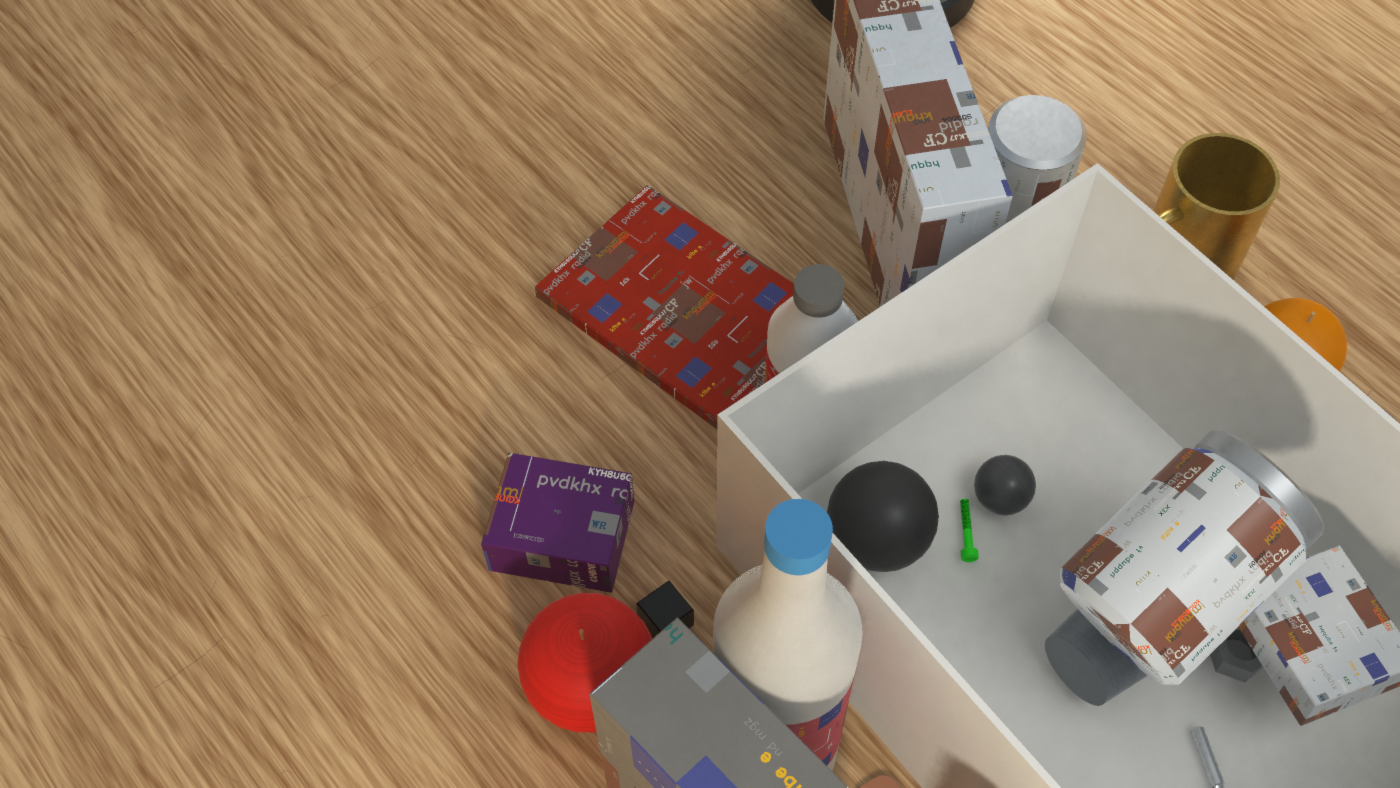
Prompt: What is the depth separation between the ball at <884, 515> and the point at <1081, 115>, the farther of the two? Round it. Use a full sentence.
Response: The extra depth of the point at <1081, 115> over the ball at <884, 515> is 26 cm.

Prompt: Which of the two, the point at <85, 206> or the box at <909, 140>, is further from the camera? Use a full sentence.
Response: Depth comparison of the point at <85, 206> and the box at <909, 140>: the farther is the point at <85, 206>.

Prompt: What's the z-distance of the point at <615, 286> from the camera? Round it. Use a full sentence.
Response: In camera coordinates, the point at <615, 286> has a depth of 110 cm.

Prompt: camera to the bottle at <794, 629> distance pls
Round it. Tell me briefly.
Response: The depth of the bottle at <794, 629> is 73 cm.

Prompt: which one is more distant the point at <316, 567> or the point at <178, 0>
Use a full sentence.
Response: Between the point at <178, 0> and the point at <316, 567>, the one that lies farther from the camera is the point at <178, 0>.

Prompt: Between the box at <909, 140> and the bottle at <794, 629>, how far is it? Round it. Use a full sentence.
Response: The real-world distance between the bottle at <794, 629> and the box at <909, 140> is approximately 37 cm.

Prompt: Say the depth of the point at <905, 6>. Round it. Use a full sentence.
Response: The estimated depth of the point at <905, 6> from the camera is 103 cm.

